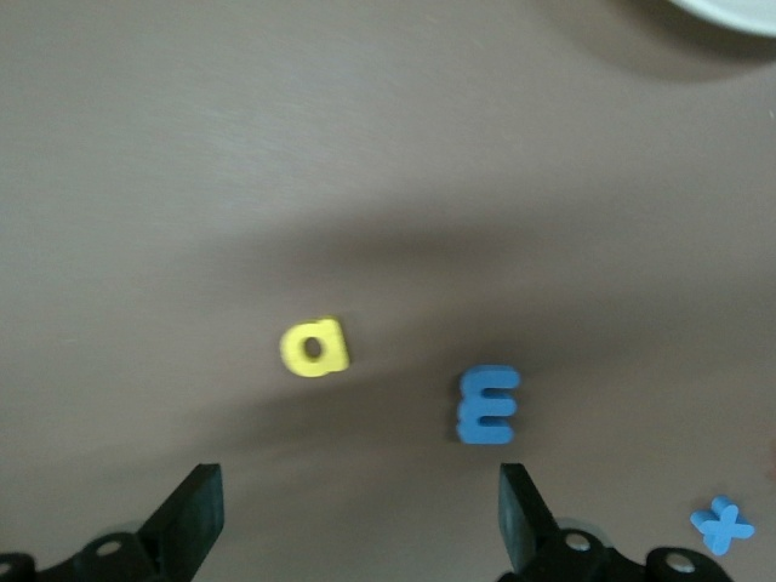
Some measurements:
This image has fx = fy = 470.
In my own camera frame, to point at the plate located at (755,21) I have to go up.
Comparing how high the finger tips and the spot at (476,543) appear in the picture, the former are higher.
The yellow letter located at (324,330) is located 6.4 centimeters from the end effector's fingertips.
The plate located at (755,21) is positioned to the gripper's right.
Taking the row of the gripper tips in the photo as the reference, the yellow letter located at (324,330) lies above it.
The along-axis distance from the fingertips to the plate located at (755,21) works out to 2.4 centimeters.
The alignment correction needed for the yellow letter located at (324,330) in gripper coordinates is 1.9 centimeters left and 4.4 centimeters up.
